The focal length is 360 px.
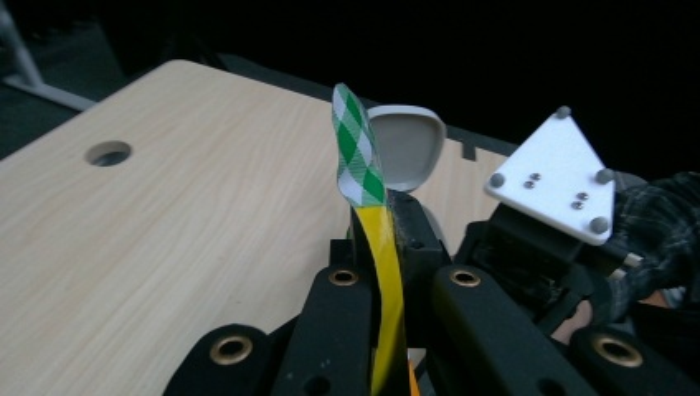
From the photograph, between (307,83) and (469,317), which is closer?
(469,317)

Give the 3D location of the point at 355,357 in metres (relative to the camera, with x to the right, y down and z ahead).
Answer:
(0.001, 0.024, 0.053)

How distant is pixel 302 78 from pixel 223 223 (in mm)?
1258

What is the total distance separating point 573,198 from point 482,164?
0.371 meters

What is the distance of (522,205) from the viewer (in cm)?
17.9

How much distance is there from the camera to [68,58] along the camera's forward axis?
171.2 cm

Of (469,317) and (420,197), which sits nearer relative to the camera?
(469,317)

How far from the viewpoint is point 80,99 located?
1480mm

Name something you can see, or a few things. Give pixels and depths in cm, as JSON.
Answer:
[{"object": "white case", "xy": [405, 149], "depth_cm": 28.6}]

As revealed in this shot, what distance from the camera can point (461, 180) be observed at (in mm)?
497

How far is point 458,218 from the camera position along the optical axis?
0.444 m

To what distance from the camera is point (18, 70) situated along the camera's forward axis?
1445 mm

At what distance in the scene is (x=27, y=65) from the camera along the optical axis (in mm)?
1434

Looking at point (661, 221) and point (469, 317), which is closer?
point (469, 317)

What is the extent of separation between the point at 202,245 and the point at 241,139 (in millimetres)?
176

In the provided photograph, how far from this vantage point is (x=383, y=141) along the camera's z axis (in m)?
0.275

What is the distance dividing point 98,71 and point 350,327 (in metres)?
2.090

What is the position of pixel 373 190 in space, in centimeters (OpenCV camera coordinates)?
(0.6, -0.2, 8.8)
